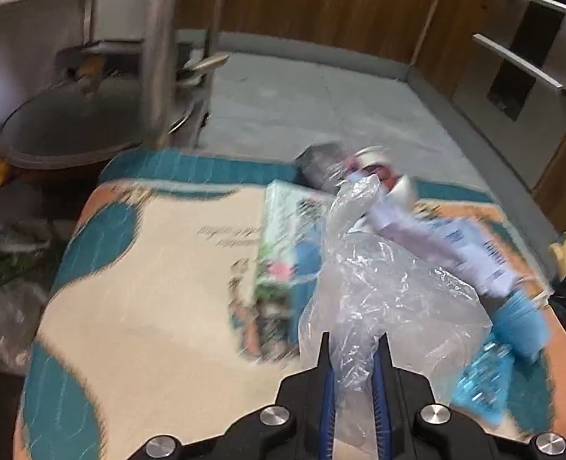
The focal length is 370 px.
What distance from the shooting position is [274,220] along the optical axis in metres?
0.328

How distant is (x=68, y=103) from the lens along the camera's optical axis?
505 mm

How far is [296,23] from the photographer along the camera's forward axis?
58.30 inches

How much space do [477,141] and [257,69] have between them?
2.934 feet

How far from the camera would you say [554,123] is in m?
0.718

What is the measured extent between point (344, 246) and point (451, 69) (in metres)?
1.427

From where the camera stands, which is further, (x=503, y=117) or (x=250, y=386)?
(x=503, y=117)

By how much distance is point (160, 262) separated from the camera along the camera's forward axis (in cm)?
29.9

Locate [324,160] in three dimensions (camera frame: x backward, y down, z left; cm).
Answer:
(-37.4, -7.2, -4.2)

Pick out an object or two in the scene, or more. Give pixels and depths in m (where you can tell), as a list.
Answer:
- cloth-covered table [141,319]: 0.255 m
- blue blister pack [482,379]: 0.238 m
- crumpled clear plastic bag [392,295]
- white printed wrapper [452,241]

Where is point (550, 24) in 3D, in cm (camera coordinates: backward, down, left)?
(-69.8, -59.6, -69.4)

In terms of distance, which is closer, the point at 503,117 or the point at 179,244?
the point at 179,244

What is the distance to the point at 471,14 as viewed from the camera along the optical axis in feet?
3.599

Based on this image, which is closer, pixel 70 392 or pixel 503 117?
pixel 70 392

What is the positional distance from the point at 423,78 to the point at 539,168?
2.908ft

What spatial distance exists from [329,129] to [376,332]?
1.040 m

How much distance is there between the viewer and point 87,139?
43.8cm

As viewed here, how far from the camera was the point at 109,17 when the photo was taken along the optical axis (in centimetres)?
87.9
